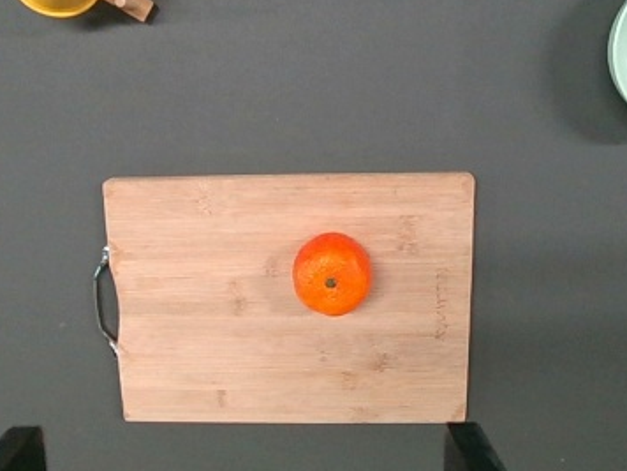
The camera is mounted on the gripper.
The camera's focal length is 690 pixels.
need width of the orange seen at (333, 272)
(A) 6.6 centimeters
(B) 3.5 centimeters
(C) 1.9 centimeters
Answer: A
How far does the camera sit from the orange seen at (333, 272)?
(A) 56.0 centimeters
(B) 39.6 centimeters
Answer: A
